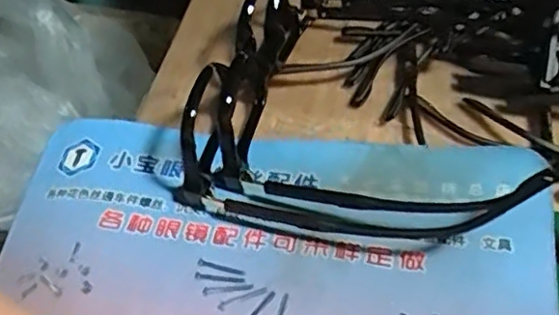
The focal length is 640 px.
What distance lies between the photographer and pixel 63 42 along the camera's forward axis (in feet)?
2.874

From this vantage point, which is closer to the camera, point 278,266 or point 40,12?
point 278,266

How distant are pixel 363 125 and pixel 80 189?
0.141m

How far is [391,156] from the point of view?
29.7 cm

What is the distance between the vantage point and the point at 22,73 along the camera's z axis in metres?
0.883

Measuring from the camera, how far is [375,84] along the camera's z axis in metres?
0.343

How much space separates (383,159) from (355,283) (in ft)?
0.205

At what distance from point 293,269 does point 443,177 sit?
0.080m

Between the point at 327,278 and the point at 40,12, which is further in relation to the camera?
the point at 40,12

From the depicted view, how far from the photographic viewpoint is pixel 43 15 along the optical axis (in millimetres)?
873

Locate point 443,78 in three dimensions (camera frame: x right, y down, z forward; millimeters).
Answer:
(87, -42, 343)

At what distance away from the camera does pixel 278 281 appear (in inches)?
10.37

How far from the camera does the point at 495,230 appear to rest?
10.73 inches

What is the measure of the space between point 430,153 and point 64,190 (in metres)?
0.171

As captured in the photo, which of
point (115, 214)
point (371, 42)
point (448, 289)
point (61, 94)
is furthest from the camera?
point (61, 94)

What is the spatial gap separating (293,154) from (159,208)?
0.068m

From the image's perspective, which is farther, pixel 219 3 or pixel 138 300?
pixel 219 3

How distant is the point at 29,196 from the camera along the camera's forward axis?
12.08 inches

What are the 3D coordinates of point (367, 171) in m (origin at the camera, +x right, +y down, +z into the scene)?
(0.041, 0.006, 0.300)

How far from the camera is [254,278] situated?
26.6cm

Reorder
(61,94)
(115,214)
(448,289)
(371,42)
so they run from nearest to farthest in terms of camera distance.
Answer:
(448,289), (115,214), (371,42), (61,94)

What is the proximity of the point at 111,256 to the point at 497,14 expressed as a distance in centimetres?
23.0

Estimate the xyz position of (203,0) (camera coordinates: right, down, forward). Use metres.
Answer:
(-0.047, -0.096, 0.389)
